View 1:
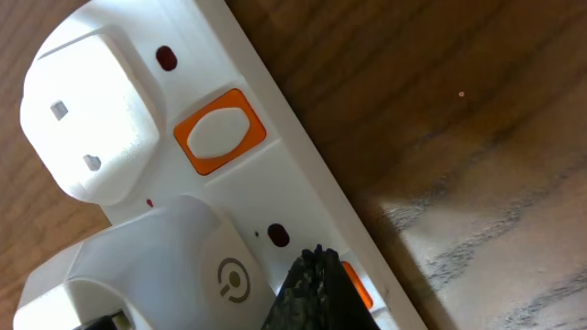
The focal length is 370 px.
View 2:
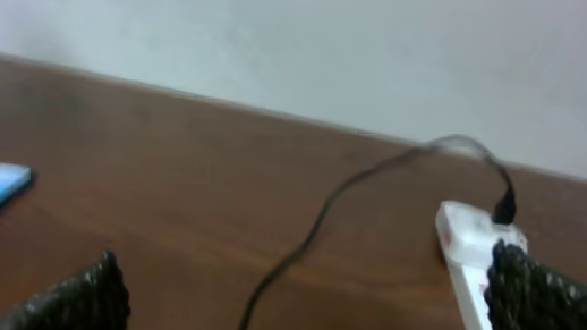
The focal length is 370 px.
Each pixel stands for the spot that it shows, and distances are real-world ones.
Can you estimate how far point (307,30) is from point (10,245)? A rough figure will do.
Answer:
18in
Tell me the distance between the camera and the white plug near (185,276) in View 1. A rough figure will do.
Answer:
3in
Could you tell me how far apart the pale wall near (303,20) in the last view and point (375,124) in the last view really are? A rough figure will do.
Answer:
8in
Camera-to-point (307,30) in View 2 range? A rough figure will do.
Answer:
22in
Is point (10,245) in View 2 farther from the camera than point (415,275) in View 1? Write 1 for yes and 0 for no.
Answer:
1
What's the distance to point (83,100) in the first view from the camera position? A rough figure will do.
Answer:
4in
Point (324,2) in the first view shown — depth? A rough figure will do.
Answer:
4in
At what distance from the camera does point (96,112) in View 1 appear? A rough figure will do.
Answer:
4in
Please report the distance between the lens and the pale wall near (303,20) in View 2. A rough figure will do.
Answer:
22in
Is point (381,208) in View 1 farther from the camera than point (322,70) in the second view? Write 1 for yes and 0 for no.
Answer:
0
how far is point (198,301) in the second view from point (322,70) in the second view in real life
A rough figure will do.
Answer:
16in
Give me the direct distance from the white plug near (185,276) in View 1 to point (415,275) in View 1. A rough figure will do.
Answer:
3in
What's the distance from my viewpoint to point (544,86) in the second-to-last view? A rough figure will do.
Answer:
4in
